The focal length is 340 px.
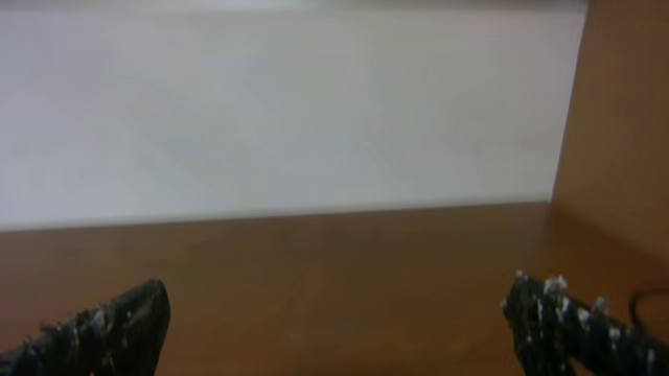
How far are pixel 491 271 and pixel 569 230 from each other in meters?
0.205

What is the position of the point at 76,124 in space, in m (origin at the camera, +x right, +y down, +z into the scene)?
(-0.419, -0.102, 0.553)

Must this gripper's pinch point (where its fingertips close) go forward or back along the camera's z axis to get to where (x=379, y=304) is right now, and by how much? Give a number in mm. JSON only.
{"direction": "forward", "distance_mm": 303}

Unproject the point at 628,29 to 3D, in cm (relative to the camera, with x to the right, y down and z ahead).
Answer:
(48.4, -25.5, 54.8)

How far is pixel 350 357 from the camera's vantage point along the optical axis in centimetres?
33.0

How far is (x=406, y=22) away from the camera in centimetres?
56.0

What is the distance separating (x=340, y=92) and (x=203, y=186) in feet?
0.968

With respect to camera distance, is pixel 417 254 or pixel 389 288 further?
pixel 417 254

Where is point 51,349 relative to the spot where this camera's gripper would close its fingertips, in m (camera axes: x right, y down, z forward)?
(-0.053, -0.004, -0.031)

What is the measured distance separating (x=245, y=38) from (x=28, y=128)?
0.383 m

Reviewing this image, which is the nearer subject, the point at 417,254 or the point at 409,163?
the point at 417,254

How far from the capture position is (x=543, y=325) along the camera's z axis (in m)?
0.075

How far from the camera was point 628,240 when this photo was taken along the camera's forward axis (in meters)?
0.519

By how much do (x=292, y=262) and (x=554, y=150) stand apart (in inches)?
22.19

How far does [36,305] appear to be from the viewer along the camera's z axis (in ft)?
1.321

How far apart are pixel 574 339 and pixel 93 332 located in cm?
9.9

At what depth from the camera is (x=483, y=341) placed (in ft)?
1.132

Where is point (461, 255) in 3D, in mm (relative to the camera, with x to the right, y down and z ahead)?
(188, 100, 490)

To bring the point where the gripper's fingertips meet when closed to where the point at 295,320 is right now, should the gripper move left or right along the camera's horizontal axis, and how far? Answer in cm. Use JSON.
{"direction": "left", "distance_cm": 4.0}

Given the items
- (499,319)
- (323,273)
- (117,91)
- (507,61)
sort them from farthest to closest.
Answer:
(507,61) > (117,91) > (323,273) > (499,319)

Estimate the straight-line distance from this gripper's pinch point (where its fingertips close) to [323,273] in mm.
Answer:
369

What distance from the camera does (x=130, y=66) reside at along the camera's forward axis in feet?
1.751

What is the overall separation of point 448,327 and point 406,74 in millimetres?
411

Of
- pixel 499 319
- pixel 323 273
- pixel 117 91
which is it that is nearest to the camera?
pixel 499 319

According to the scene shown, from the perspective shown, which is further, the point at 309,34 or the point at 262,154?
the point at 262,154

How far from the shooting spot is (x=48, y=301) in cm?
41.0

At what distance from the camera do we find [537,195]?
2.277 feet
